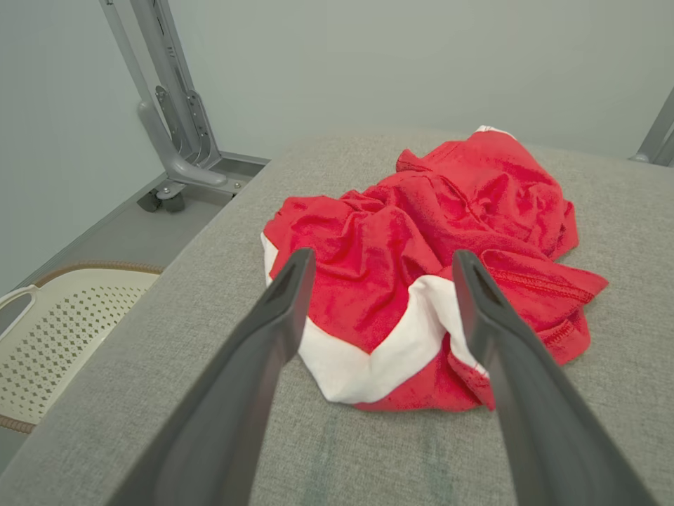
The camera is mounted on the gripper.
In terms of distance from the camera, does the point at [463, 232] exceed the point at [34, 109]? no
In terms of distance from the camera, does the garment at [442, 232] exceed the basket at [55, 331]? no
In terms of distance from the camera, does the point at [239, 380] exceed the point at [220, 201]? no
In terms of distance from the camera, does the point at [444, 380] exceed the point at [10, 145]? no
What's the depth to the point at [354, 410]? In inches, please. Looks like 7.3 in.
